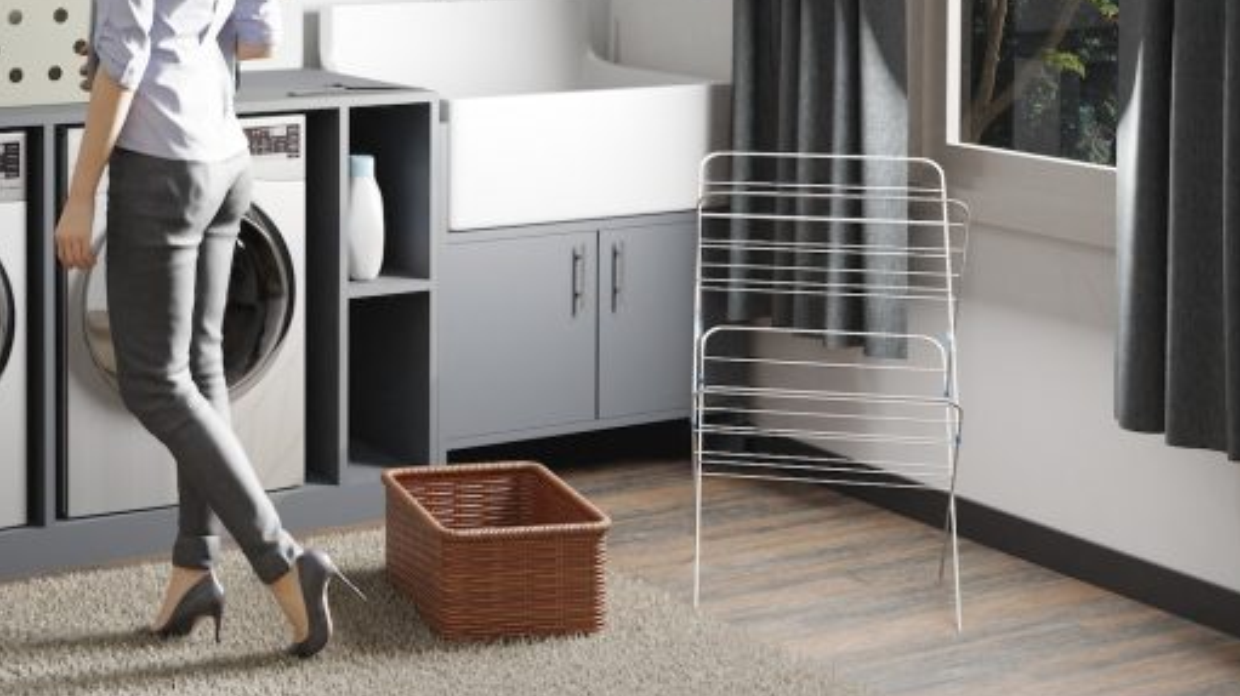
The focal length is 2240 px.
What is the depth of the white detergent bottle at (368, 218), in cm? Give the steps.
Endpoints: (366, 154), (365, 282)
Real size ≈ 26.8 cm
Size in pixels = √((366 − 365)² + (282 − 154)²) = 128 px
Depth = focal length × real size / size in pixels = 2240 × 26.8 / 128 = 469.0 cm
